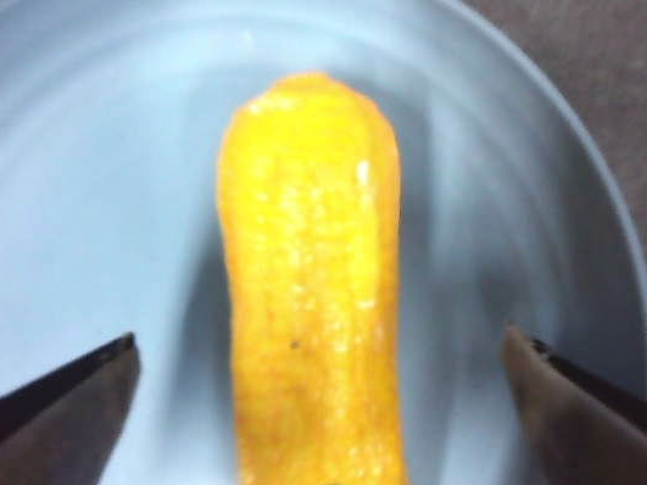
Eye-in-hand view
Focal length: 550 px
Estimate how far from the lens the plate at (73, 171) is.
15.5 cm
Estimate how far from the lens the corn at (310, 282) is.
11.1 cm
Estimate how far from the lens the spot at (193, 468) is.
14.5 cm
